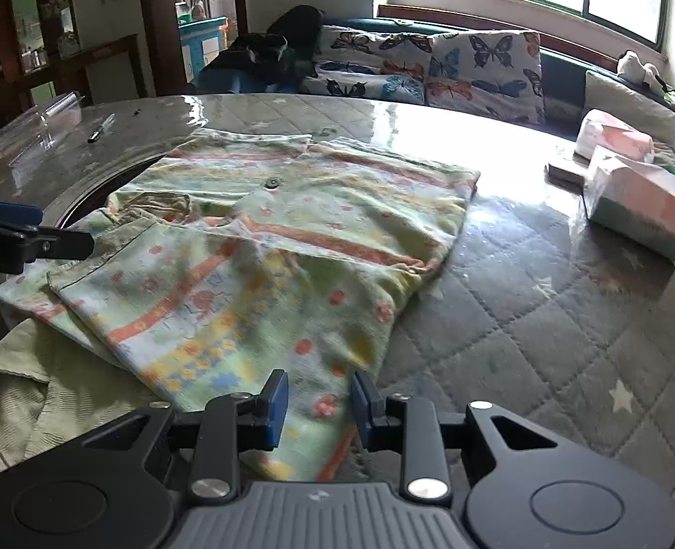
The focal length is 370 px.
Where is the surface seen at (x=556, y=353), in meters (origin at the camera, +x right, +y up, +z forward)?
(0.131, -0.045, 0.188)

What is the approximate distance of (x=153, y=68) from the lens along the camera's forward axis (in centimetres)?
218.7

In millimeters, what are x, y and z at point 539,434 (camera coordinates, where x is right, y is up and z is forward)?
(48, -37, 72)

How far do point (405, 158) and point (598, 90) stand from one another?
5.820 feet

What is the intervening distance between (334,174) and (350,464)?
0.827ft

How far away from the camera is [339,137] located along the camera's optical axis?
40.4 cm

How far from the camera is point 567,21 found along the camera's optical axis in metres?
1.674

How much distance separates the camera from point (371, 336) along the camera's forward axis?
0.181 m

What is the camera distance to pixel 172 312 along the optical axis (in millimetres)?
191

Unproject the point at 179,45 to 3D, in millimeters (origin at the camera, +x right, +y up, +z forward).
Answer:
(-1171, 1768, 2237)

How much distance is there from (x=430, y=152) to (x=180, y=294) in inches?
11.89

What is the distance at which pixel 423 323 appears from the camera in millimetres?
206

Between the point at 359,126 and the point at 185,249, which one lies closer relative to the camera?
the point at 185,249

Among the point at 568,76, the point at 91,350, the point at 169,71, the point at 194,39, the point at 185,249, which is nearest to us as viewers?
the point at 91,350

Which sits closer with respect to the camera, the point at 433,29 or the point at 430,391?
the point at 430,391

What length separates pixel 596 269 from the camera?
0.244 metres

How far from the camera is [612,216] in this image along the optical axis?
0.273 m

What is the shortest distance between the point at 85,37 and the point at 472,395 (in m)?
3.450

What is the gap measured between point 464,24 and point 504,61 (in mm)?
587

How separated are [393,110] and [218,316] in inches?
16.51

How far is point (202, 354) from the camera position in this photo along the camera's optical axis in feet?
0.565

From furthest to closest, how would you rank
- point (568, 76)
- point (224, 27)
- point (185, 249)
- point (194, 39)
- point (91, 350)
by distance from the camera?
point (224, 27) > point (194, 39) > point (568, 76) > point (185, 249) > point (91, 350)

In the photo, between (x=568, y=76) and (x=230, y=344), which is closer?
(x=230, y=344)
